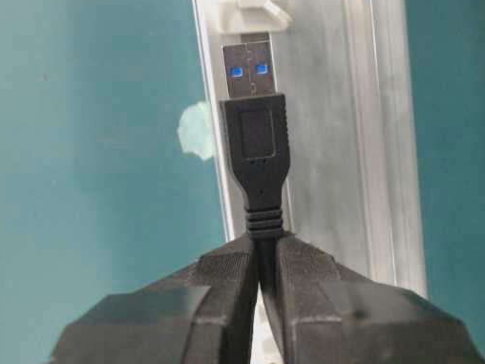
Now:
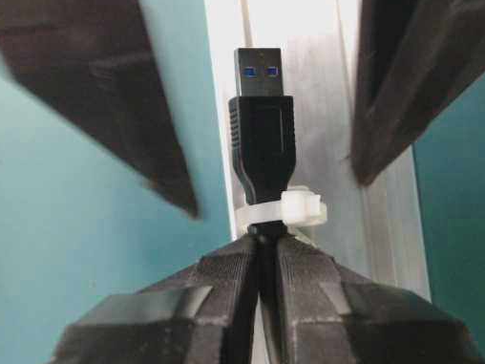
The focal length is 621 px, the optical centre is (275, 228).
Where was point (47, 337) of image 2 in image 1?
[0, 136]
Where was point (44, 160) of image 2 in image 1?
out of view
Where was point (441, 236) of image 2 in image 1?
[424, 27]
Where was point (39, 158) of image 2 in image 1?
out of view
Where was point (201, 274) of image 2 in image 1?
on the gripper
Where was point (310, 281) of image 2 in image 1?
on the gripper
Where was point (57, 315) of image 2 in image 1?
[9, 112]
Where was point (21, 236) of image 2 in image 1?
out of view
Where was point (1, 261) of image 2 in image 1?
out of view
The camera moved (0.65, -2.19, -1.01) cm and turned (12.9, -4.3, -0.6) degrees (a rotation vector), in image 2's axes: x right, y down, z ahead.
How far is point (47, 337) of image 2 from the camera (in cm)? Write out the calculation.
In image 1: (0, 136)
Lens distortion: small
Without the rotation = (0, 136) rotated by (-12.9, 4.3, 0.6) degrees = (56, 275)
Shift in y = 275 − 337 = -62 px
Pixels from centre = 275 − 228 = 47 px
Depth = (focal length × move down − pixels from centre × move ahead) / shift = (621 × (-2.19) − 47 × (-1.01)) / (-62) = (-1359.99 − (-47.47)) / (-62) = -1312.52 / (-62) = 21.2 cm
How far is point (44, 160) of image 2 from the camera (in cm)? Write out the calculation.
In image 1: out of view, so can't triangulate
Estimated depth ≈ 21.3 cm
